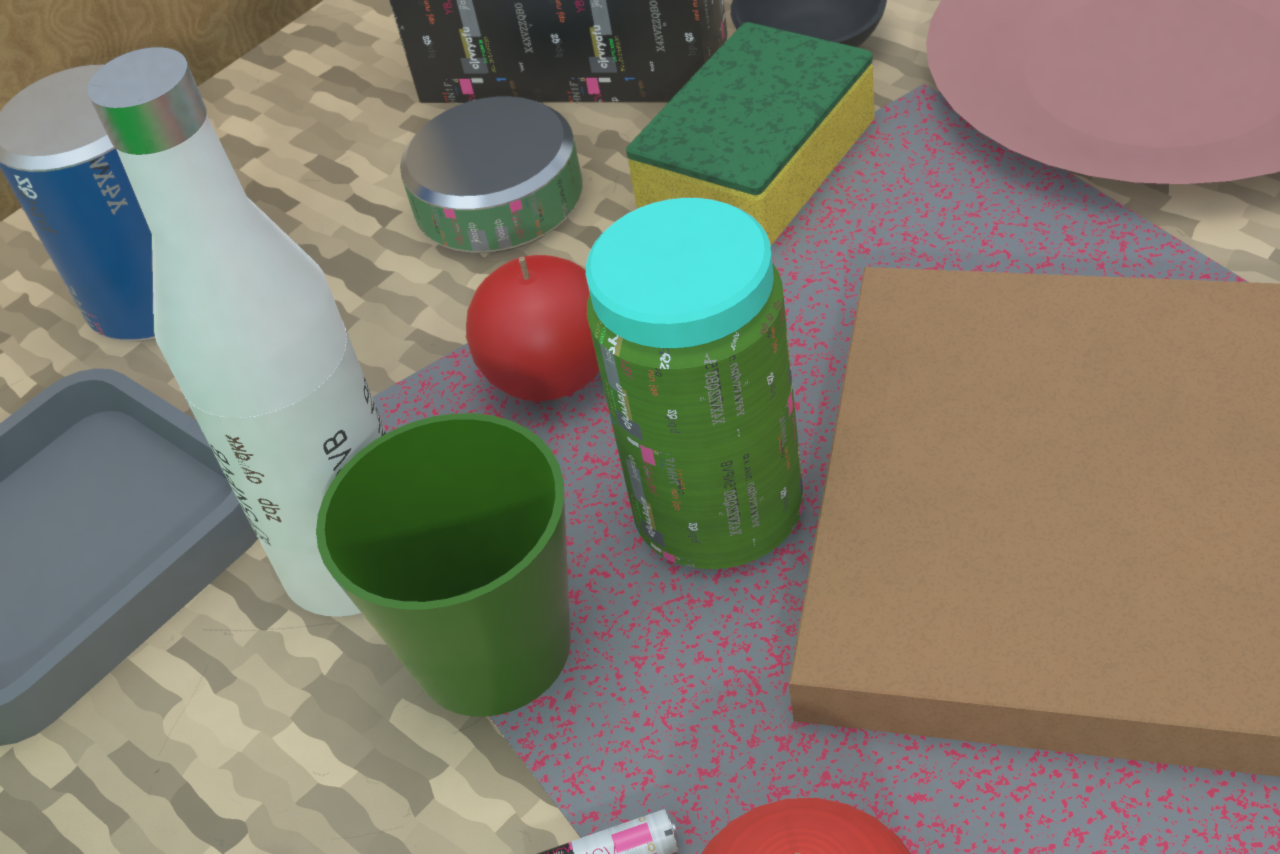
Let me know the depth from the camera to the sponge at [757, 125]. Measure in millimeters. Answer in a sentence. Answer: I'd say 713 millimetres.
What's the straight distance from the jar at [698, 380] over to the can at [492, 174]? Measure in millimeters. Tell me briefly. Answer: About 254 millimetres apart.
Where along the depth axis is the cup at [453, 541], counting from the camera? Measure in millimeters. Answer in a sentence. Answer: It's 583 millimetres away.
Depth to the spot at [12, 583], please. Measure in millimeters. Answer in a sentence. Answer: The camera is 639 millimetres from the spot at [12, 583].
